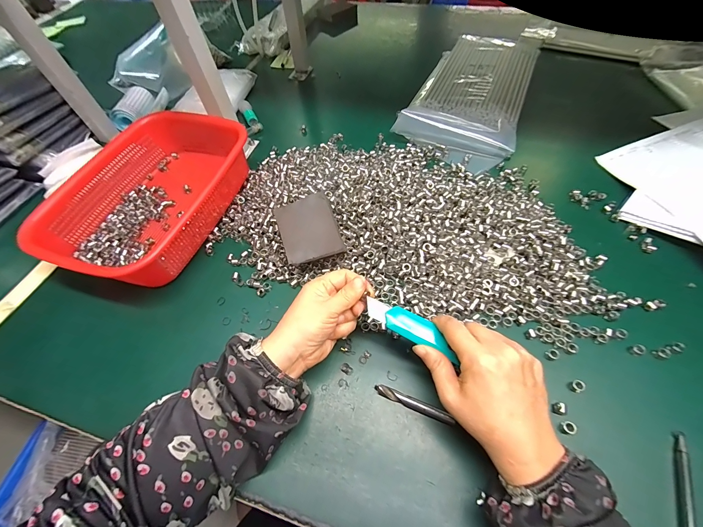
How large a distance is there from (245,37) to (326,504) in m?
0.99

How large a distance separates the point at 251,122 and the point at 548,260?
56.3 cm

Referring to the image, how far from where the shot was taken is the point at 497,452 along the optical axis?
214mm

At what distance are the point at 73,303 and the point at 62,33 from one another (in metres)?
1.31

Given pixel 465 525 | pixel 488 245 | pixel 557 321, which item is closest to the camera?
pixel 465 525

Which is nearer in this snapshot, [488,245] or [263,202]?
[488,245]

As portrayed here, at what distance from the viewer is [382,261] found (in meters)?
0.38

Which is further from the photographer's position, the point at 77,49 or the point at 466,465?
the point at 77,49

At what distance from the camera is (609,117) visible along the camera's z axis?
0.55 metres

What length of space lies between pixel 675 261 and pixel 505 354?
1.078 ft

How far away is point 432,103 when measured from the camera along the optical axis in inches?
22.16

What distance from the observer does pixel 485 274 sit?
0.36 m

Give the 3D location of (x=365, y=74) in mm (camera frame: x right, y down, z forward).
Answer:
(33, -451, 707)

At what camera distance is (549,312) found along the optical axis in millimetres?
338

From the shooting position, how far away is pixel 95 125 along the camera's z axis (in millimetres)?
591

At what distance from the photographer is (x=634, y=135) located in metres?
0.51

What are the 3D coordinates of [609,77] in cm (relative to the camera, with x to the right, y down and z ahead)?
(55.1, -39.7, 63.3)

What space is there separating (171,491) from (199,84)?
49.0 centimetres

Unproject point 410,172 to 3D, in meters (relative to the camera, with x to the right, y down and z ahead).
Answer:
(0.093, -0.143, 0.466)

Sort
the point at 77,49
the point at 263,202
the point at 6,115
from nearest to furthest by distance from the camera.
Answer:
the point at 263,202, the point at 6,115, the point at 77,49

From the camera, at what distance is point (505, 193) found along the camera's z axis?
0.44 m

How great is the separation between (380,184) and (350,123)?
0.36m

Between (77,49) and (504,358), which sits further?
(77,49)
